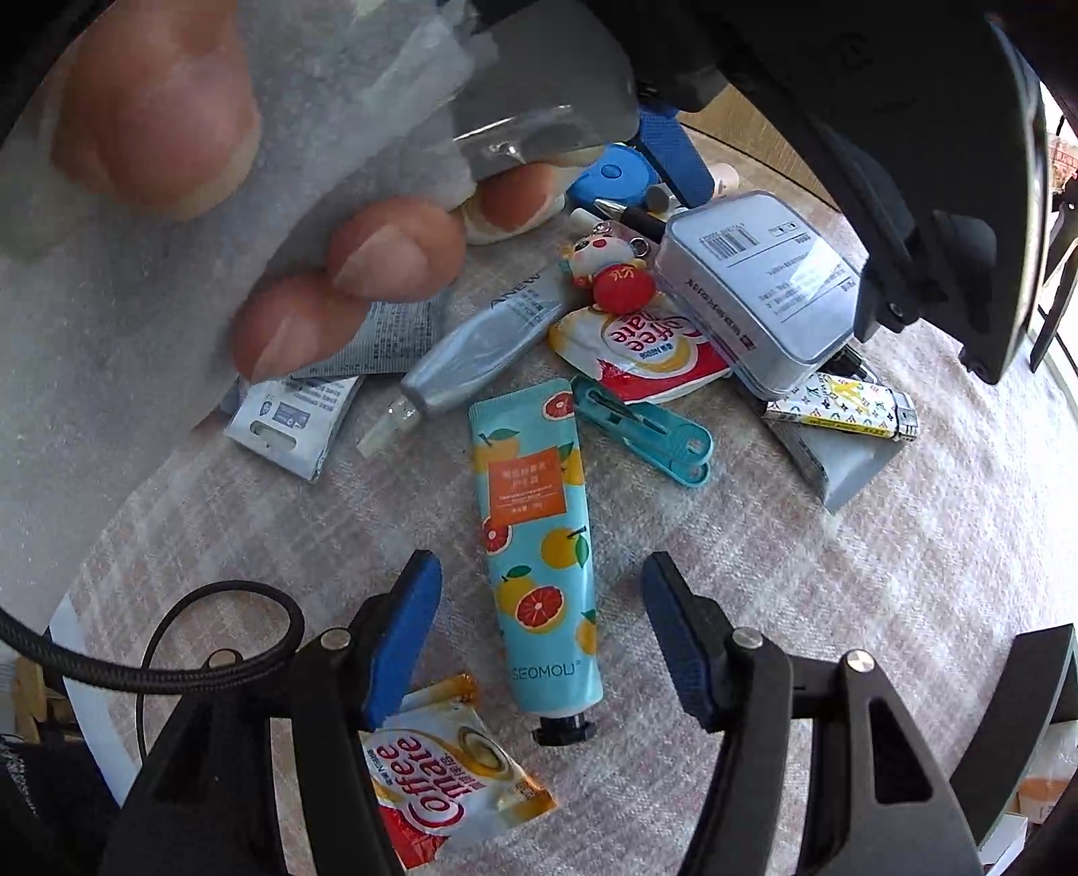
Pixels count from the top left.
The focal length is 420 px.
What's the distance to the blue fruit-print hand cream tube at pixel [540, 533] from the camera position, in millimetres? 114
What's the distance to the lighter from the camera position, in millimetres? 121
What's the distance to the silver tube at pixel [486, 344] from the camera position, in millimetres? 146
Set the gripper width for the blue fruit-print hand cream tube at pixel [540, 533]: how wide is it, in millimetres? 30
